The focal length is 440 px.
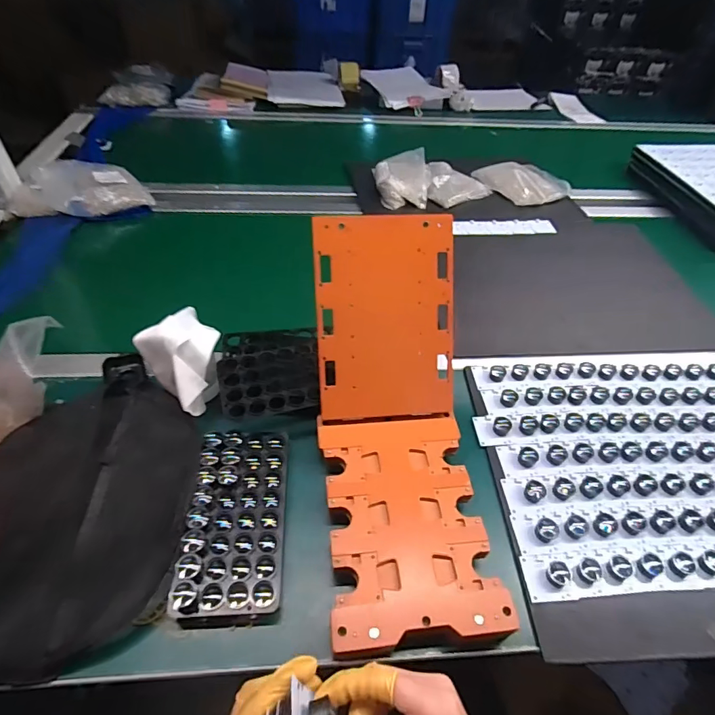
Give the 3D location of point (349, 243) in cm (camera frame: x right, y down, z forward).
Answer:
(-1.0, -12.9, 49.7)

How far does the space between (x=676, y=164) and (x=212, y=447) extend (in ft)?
3.90

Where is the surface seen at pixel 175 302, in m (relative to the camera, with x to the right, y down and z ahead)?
(-0.435, -0.130, 1.048)

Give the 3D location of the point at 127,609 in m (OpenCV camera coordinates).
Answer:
(-0.222, 0.244, 0.425)

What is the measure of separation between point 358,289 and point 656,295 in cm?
64.7

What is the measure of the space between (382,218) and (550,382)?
0.34m

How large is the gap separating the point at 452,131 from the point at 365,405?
112.3cm

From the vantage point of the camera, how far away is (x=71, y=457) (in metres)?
0.48

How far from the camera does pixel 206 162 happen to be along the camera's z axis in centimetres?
127.5

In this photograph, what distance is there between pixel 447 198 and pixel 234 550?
2.680ft

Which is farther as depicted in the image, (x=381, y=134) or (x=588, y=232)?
(x=381, y=134)

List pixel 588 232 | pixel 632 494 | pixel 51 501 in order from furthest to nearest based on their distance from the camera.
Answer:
pixel 588 232, pixel 632 494, pixel 51 501

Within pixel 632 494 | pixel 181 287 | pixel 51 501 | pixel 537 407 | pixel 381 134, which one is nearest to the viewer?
pixel 51 501

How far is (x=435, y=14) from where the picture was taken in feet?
7.25

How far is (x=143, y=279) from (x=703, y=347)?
1.11 m

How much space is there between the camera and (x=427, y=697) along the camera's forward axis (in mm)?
275

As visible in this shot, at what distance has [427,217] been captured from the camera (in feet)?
1.66

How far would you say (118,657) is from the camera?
15.69 inches

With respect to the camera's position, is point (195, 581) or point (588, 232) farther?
point (588, 232)

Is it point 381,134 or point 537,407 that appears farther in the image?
point 381,134

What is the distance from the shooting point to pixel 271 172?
136.4cm

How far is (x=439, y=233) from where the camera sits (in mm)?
506

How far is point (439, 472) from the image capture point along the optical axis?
1.636ft
